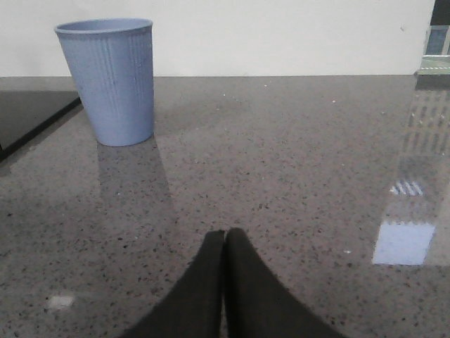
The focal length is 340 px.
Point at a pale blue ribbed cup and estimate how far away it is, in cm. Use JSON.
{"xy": [108, 55], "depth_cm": 27.6}
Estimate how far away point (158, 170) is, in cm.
29.1
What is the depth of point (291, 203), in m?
0.245
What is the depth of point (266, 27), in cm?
52.7
